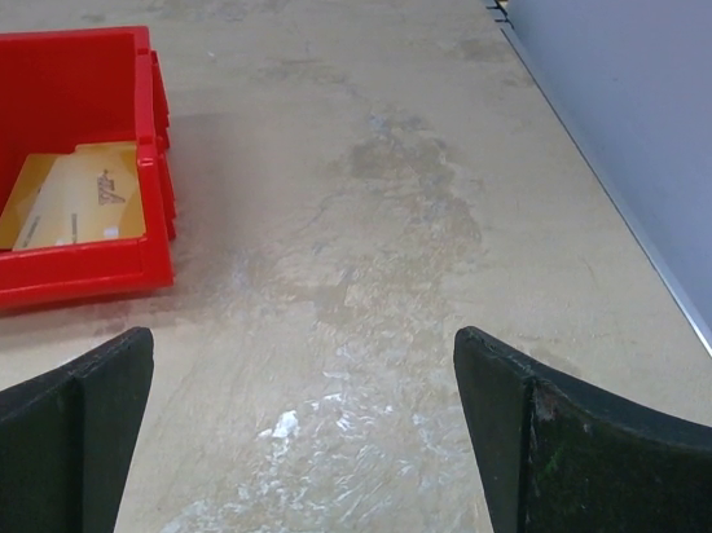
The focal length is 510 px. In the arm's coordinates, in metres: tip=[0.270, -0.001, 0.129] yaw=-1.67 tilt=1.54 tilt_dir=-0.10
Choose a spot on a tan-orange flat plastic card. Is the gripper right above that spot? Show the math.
Tan-orange flat plastic card: pixel (75, 197)
Going straight down, the gripper lands at: (302, 468)
Offset right in the picture ≈ -0.146 m
Offset up in the picture ≈ 0.163 m
Picture right, in the arm's axes = (cos(yaw), sin(yaw)) = (cos(-1.67), sin(-1.67)) = (-0.099, -0.995)
Picture up, in the arm's axes = (-sin(yaw), cos(yaw)) = (0.995, -0.099)
Move = offset right × picture right + offset up × picture up = -0.146 × (-0.099, -0.995) + 0.163 × (0.995, -0.099) = (0.177, 0.129) m
Goal = tip + move = (0.270, -0.001) + (0.177, 0.129) = (0.447, 0.128) m
Length of the move = √(0.177² + 0.129²) = 0.219 m
Lined up (within 0.02 m)? 0.219 ≥ 0.02, so no
